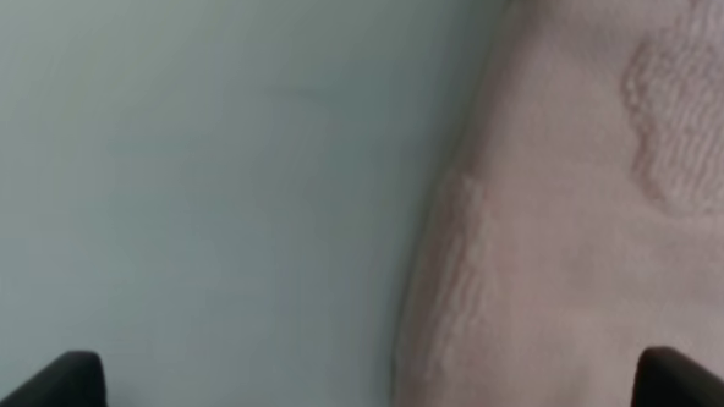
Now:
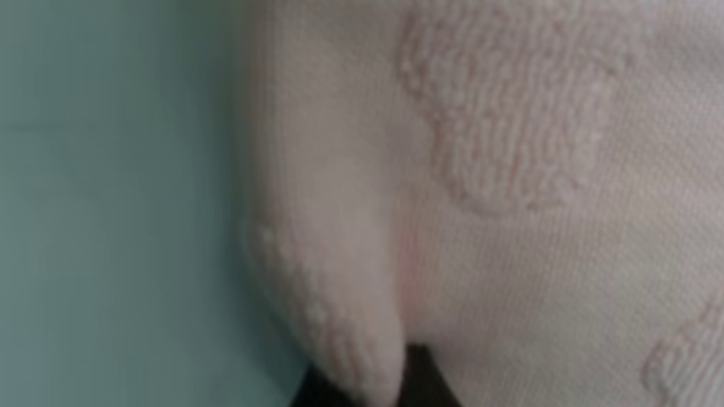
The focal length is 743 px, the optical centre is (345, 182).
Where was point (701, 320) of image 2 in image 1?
out of view
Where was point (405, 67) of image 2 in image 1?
[629, 86]
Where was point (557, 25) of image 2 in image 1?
out of view
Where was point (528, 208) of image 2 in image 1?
[704, 213]
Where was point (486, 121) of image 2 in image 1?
[683, 136]
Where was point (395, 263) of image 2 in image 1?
[585, 242]
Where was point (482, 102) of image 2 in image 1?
[683, 119]
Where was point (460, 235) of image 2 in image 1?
[643, 227]
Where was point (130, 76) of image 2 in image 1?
[406, 62]
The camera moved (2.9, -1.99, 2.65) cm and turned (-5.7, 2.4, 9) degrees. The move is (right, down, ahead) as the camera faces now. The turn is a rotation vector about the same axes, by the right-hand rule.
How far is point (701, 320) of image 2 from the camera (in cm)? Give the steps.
Same point in image 1: out of view, so can't triangulate
Depth by eye ≈ 10.8 cm
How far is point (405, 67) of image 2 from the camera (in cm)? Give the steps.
Same point in image 1: (629, 86)
Lens distortion: small
Without the rotation = (629, 86) rotated by (5.7, -2.4, -9) degrees = (575, -30)
Parallax in x = 575 - 405 = 170 px
Pixels from centre = 575 - 345 = 230 px
Depth = (focal length * move right - pixels from centre * move ahead) / parallax = (743 * 2.9 - 230 * 2.65) / 170 = (2154.7 - 609.5) / 170 = 1545.2 / 170 = 9.1 cm
